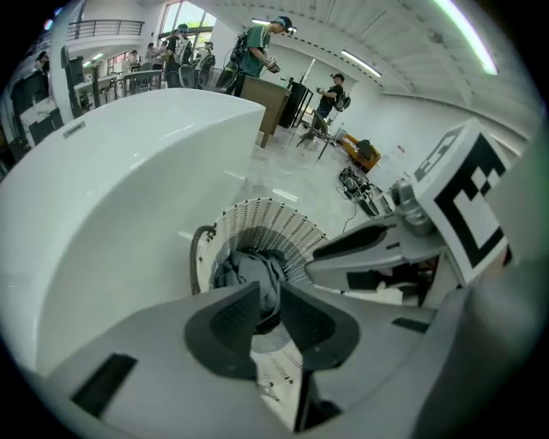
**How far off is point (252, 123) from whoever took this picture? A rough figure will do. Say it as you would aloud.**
Fifty-two centimetres.

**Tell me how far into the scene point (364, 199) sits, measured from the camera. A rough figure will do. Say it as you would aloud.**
One hundred forty-seven centimetres.

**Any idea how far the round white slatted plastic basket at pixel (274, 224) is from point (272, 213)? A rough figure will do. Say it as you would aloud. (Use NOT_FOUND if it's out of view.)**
Five centimetres.

